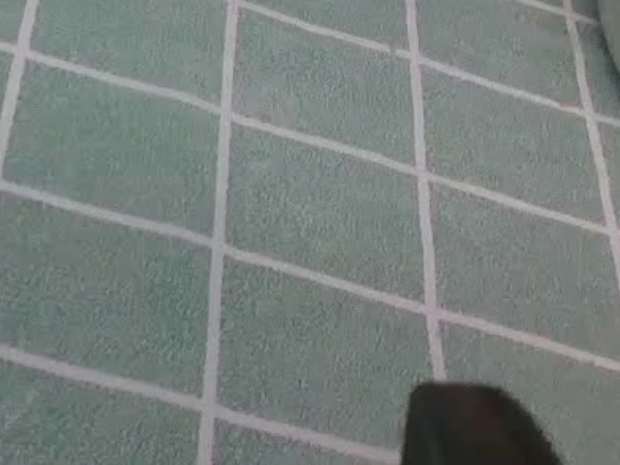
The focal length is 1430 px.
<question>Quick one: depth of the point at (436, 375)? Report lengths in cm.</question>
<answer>31.0 cm</answer>
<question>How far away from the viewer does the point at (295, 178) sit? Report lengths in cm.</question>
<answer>33.2 cm</answer>
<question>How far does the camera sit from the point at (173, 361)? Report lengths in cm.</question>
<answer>28.2 cm</answer>
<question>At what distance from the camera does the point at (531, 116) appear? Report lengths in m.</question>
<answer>0.381 m</answer>
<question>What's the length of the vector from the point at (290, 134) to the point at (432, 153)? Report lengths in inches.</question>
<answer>1.5 in</answer>
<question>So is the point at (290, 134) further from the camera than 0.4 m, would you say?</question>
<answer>No</answer>
